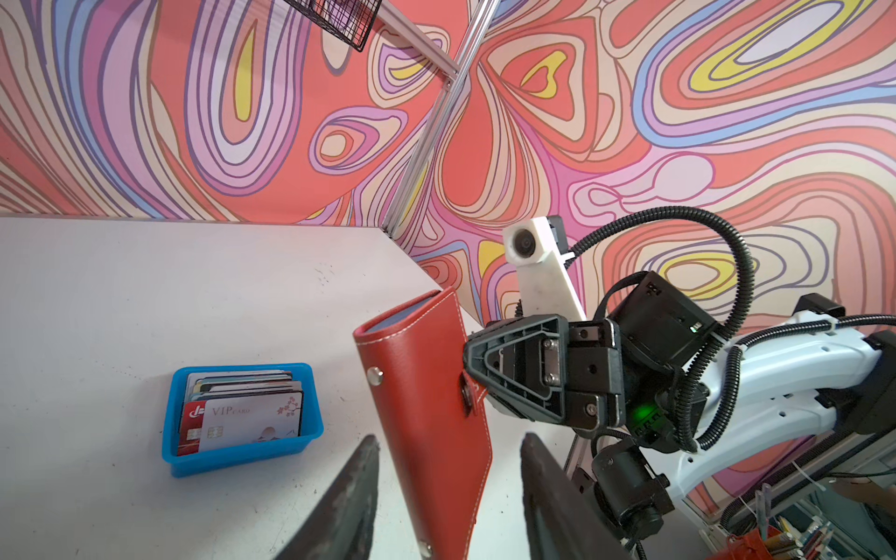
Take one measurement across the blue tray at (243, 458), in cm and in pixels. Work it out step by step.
Real size ~ 9.6 cm
Opposite edges: (227, 365), (247, 462)
Size in pixels = sqrt((247 - 227)**2 + (462 - 365)**2) = 99 px
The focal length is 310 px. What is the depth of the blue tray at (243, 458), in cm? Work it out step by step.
Distance from the camera = focal length * real size / size in pixels = 310 * 9.6 / 99 = 30.1 cm
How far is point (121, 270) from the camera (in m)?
0.41
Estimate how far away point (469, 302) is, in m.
0.88
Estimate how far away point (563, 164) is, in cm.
71.4
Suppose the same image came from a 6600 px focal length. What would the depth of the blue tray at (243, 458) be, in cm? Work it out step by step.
Distance from the camera = focal length * real size / size in pixels = 6600 * 9.6 / 99 = 640.0 cm
